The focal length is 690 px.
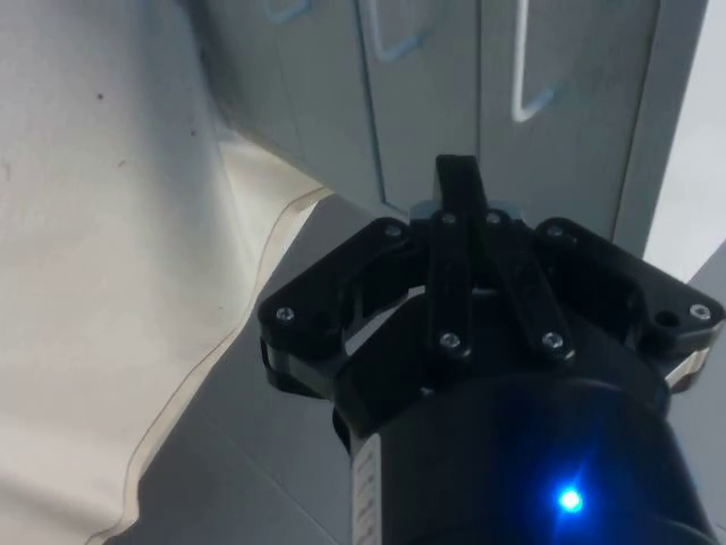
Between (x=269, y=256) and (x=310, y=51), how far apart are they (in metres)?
0.286

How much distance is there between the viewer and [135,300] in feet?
1.824

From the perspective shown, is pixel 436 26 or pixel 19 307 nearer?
pixel 436 26

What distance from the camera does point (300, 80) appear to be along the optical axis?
0.421 meters

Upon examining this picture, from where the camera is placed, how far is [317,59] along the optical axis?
392 millimetres

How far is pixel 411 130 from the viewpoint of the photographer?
0.367 metres

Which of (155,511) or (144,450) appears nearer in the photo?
(144,450)

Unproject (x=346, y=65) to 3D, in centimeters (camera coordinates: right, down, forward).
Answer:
(-1.0, -11.8, 37.2)

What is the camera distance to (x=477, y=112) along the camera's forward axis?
0.320m

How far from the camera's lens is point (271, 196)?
0.610 m

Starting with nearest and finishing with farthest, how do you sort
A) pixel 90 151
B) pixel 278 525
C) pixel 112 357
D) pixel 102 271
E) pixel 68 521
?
pixel 90 151 < pixel 102 271 < pixel 112 357 < pixel 68 521 < pixel 278 525

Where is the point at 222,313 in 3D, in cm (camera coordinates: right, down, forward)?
(-12.7, 2.6, 61.4)

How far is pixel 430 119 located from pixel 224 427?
1169 millimetres

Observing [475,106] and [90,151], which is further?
[90,151]

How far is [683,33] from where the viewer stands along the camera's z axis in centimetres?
22.6

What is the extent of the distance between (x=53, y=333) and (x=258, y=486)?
880mm

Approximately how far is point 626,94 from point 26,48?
337mm

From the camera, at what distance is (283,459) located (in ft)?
4.357

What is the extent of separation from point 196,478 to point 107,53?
1097 millimetres

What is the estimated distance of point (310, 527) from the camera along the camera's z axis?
1250mm

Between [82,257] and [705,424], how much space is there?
93.0cm

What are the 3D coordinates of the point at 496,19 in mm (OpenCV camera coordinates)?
(52, -106, 277)

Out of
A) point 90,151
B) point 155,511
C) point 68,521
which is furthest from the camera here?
point 155,511
